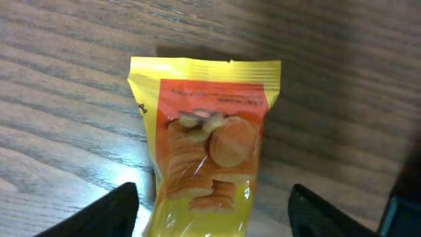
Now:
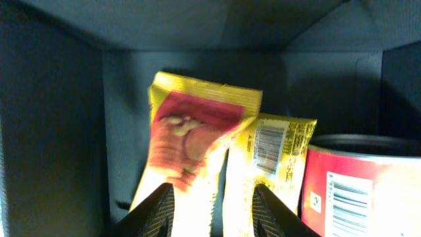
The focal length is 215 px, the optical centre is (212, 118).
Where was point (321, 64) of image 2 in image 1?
out of view
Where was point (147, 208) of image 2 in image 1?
on the gripper
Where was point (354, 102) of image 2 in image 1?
out of view
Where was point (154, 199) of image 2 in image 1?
on the gripper
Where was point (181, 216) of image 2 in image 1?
out of view
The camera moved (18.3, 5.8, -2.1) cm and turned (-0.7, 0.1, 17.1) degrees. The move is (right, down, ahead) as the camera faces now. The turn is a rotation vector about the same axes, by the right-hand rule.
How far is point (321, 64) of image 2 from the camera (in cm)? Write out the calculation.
In image 1: out of view, so can't triangulate
Estimated depth ≈ 14.8 cm
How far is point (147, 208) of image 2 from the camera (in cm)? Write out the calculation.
In image 1: it moves with the camera, so can't triangulate
Estimated depth ≈ 6.8 cm
